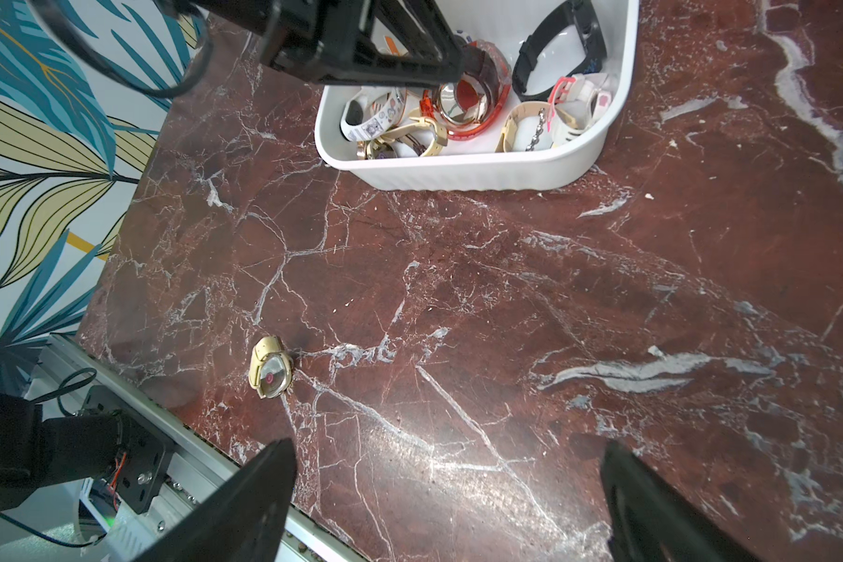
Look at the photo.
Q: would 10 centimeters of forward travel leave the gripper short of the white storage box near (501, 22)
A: yes
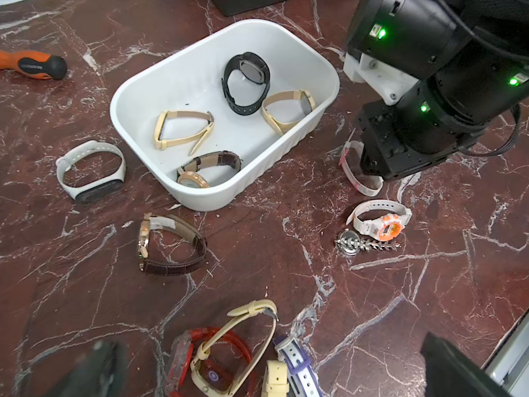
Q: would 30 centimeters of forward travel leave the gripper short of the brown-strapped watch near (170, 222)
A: no
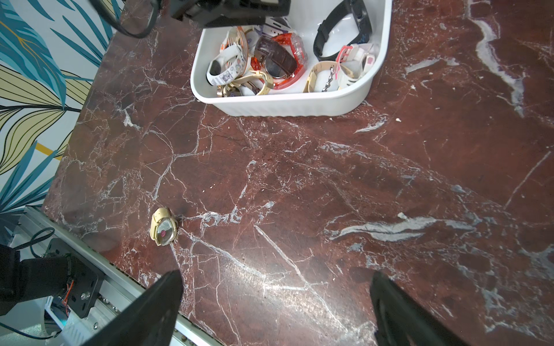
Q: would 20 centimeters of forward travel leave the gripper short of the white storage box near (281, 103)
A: no
